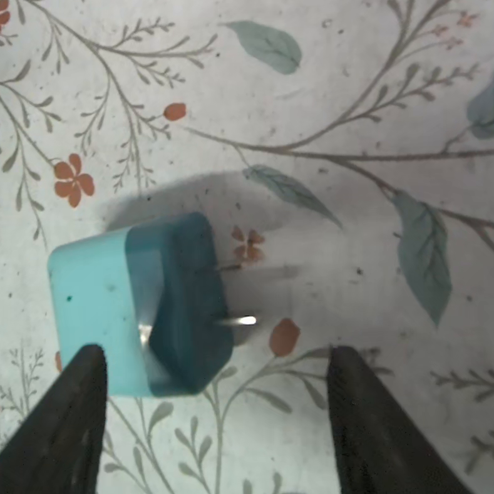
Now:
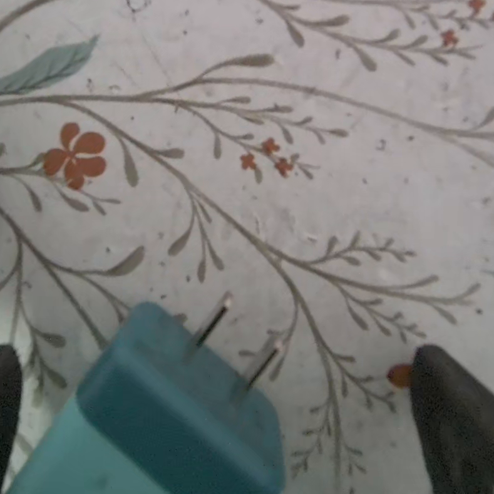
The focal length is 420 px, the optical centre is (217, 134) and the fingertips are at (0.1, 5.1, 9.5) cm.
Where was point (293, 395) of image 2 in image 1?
[111, 137]
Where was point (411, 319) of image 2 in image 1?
[175, 71]
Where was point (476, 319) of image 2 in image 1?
[216, 61]
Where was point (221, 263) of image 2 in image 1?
[68, 59]
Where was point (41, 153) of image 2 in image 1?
out of view
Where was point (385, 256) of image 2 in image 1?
[156, 30]
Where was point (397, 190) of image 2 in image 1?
out of view
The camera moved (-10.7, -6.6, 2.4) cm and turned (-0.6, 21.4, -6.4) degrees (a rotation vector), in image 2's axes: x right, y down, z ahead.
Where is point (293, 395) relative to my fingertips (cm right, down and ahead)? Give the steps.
Same point in image 1: (111, 137)
Lens distortion: small
Corrected for the turn = (111, 137) rotated by (0.6, -21.4, 6.4) degrees = (-82, 109)
Disparity in x = -82 − 293 = -375 px
Pixels from centre = -82 − 217 = -299 px
Depth = (focal length × move right − pixels from centre × move ahead) ÷ disparity = (420 × (-10.7) − (-299) × 2.4) ÷ (-375) = (-4494 − (-717.6)) ÷ (-375) = -3776.4 ÷ (-375) = 10.1 cm
Right of the camera ≈ 1.8 cm
Down from the camera ≈ 5.9 cm
From the fingertips = (right, down, depth) − fingertips = (1.8, 5.9, 10.1) − (0.1, 5.1, 9.5) = (1.7, 0.8, 0.6) cm
Between the fingers? yes
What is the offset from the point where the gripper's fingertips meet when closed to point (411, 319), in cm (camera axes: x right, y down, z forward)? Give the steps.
Same point in image 1: (175, 71)
Lens distortion: small
Corrected for the turn = (175, 71) rotated by (0.6, -21.4, 6.4) degrees = (11, 45)
Disparity in x = 11 − 411 = -400 px
Pixels from centre = 11 − 217 = -206 px
Depth = (focal length × move right − pixels from centre × move ahead) ÷ disparity = (420 × (-10.7) − (-206) × 2.4) ÷ (-400) = (-4494 − (-494.4)) ÷ (-400) = -3999.6 ÷ (-400) = 10.0 cm
Right of the camera ≈ 4.6 cm
Down from the camera ≈ 4.1 cm
From the fingertips = (right, down, depth) − fingertips = (4.6, 4.1, 10.0) − (0.1, 5.1, 9.5) = (4.5, -1.0, 0.5) cm
Between the fingers? maybe
